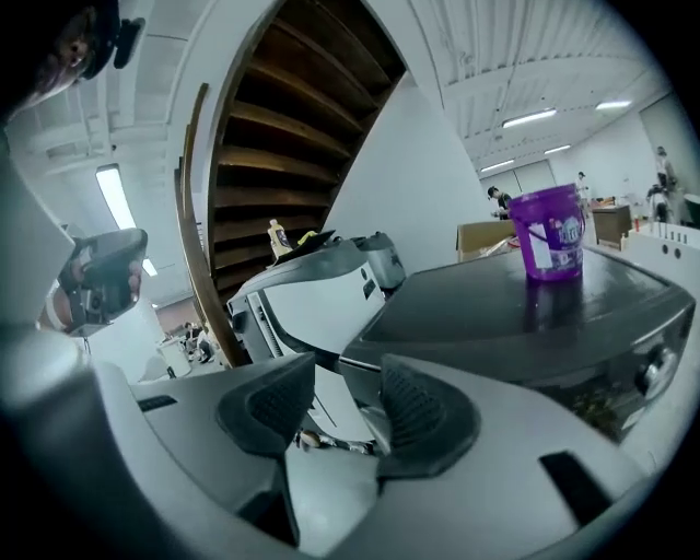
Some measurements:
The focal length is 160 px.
Prompt: Which is nearer in depth, the spot at (341,231) or the spot at (399,295)?
Response: spot at (399,295)

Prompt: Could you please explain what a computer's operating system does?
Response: An operating system manages the computer's hardware and lets other programs run on it.

Prompt: I need the actual distance from the spot at (392,307) to the white machine @ (317,296), not the on-screen one. In cm, please.
Response: 22.9

Prompt: Of the spot at (237,256) and the white machine @ (317,296), which lies nearer to the camera?
Response: white machine @ (317,296)

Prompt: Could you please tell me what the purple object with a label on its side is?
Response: It is a plastic bucket.

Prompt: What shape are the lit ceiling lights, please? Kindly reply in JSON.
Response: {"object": "ceiling lights", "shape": "long, narrow rectangles"}

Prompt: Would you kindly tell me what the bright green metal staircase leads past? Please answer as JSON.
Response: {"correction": "The staircase is not bright green metal; it is brown and looks wooden.", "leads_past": "a white wall"}

